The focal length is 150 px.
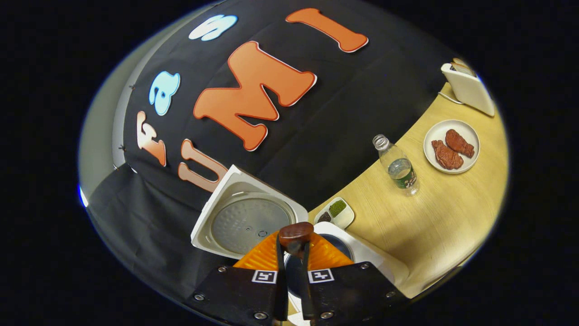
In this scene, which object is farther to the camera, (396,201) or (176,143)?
(176,143)

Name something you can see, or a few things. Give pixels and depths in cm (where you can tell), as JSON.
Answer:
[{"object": "spoon", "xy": [295, 233], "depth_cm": 10.9}, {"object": "pot", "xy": [344, 247], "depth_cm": 22.9}, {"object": "table", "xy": [430, 218]}, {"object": "small two-part seasoning dish", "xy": [336, 212], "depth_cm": 50.9}, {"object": "toaster", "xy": [468, 86]}, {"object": "water bottle", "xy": [397, 165]}]

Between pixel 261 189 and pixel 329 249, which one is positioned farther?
pixel 261 189

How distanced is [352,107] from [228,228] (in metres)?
0.56

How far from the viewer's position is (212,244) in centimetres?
24.6

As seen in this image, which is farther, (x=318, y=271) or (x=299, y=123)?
(x=299, y=123)

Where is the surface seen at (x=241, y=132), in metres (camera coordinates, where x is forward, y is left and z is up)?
(0.506, 0.181, 0.141)

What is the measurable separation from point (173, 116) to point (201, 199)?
55.2cm

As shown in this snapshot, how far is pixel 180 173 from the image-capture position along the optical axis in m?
0.61

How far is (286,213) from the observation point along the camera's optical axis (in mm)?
338

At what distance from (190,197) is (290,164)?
663mm

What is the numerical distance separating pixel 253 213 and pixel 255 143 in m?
0.32

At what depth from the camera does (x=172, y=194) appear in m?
0.71

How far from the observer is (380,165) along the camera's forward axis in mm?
476

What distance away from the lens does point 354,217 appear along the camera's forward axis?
1.409 ft

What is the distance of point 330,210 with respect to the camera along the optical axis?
0.55 metres

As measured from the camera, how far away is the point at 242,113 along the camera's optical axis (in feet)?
1.54

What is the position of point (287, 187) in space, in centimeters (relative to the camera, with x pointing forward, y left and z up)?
(64.7, 1.0, -11.0)
